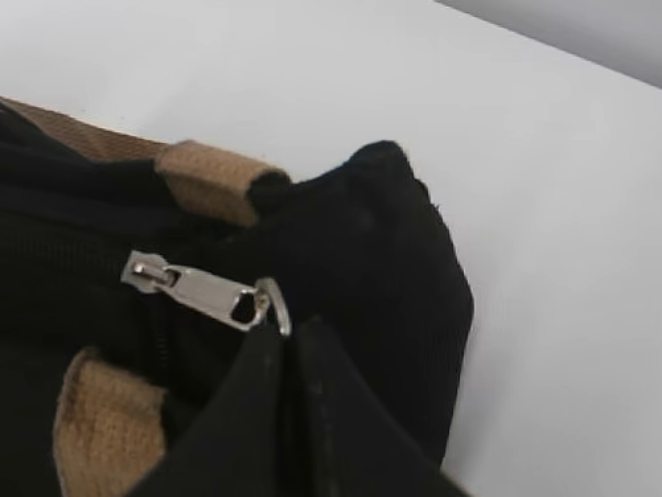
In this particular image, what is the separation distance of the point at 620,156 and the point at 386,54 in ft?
0.464

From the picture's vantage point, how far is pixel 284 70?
1.301 feet

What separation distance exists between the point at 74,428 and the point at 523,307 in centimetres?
22.7

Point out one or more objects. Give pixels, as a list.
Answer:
- zipper [197,290]

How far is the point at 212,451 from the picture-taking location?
0.078 meters

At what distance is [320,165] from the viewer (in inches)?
14.54

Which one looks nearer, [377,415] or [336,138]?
[377,415]

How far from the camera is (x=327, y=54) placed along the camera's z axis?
0.396 m

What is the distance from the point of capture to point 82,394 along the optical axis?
0.163 meters

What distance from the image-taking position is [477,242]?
0.339 m

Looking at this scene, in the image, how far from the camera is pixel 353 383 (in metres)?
0.096

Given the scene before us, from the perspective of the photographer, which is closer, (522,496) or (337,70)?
(522,496)

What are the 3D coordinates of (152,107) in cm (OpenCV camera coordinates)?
(-11.2, -8.8, 40.2)

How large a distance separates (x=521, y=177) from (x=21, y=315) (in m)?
0.259

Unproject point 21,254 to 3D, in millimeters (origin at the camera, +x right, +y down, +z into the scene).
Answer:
(-82, 2, 170)

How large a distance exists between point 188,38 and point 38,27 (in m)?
0.113

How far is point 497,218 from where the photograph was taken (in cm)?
34.2

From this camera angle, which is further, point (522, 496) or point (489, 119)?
point (489, 119)
